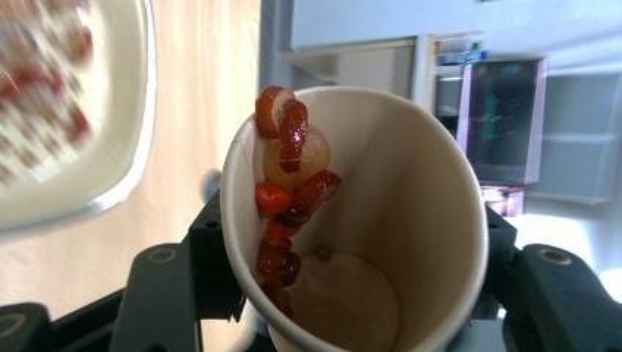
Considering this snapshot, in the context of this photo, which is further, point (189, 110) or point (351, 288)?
point (189, 110)

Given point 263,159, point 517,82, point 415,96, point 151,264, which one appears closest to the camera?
point 151,264

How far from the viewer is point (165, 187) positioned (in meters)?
0.338

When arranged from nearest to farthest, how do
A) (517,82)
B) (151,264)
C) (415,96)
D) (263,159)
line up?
(151,264), (263,159), (415,96), (517,82)

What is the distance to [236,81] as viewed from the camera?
429 mm

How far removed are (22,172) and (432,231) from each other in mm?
173

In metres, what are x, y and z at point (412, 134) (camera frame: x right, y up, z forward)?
(0.031, 0.013, 0.097)

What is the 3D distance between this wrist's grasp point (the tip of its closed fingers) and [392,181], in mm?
22

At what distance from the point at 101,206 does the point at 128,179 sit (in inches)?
0.69

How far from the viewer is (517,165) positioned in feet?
5.201

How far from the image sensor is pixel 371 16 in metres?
1.389

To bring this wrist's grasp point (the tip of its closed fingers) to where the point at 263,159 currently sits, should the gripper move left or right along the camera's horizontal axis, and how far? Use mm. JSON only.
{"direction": "left", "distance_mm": 22}

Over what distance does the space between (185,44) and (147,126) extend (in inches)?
8.50

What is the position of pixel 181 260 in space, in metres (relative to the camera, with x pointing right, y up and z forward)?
(-0.027, -0.018, 0.066)

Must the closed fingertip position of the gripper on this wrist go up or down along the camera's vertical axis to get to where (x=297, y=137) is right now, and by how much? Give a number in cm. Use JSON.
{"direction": "up", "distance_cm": 1.8}

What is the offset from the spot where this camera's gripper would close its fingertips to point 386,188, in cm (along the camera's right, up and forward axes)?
(2.0, 0.2, 0.9)

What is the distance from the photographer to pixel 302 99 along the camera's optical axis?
0.315 ft

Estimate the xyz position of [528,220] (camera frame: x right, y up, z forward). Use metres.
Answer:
(1.292, -0.265, 1.869)

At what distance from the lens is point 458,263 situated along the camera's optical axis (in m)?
0.078

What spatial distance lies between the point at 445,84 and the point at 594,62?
2.088 feet

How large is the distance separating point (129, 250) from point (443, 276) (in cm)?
30.9

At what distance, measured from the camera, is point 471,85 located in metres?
1.629

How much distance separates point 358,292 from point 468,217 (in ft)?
0.231

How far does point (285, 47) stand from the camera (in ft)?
5.191

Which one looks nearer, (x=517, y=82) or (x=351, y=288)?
(x=351, y=288)

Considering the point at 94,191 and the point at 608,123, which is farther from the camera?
the point at 608,123

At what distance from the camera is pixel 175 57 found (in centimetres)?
33.5
